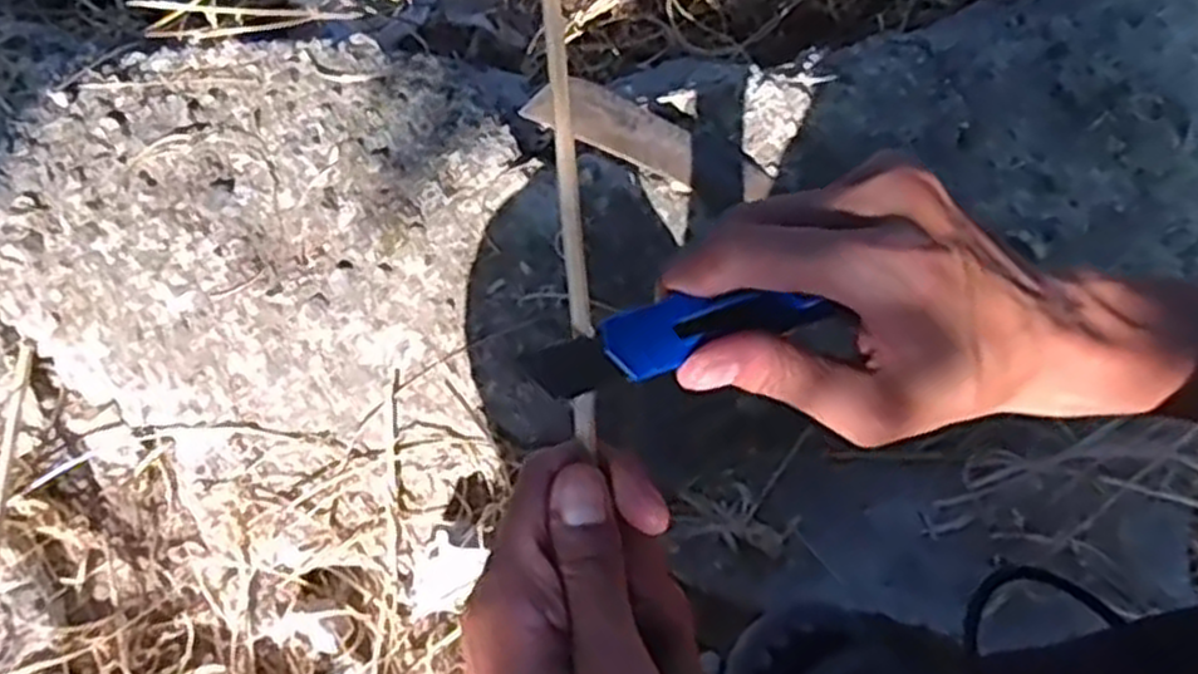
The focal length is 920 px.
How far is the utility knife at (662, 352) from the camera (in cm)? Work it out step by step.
Edge pixels: (549, 393), (823, 297)
Actual span across the view ≈ 9.4 cm
Span in pixels = √((823 - 549)² + (393 - 297)²) = 290 px
Depth = focal length · actual span / span in pixels = 920 · 9.4 / 290 = 29.8 cm
